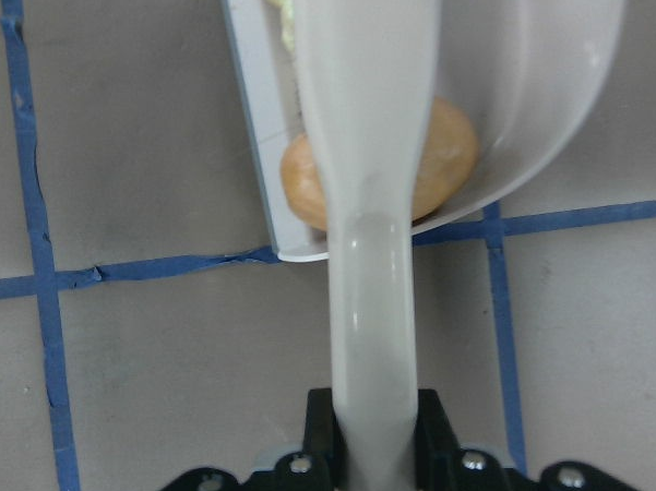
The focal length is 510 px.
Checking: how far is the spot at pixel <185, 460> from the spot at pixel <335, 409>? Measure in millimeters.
roughly 196 millimeters
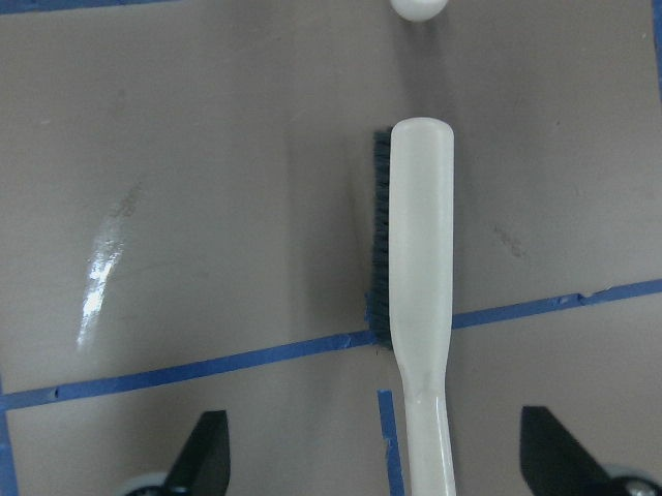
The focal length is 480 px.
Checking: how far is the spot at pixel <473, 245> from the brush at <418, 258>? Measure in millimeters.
roughly 82 millimeters
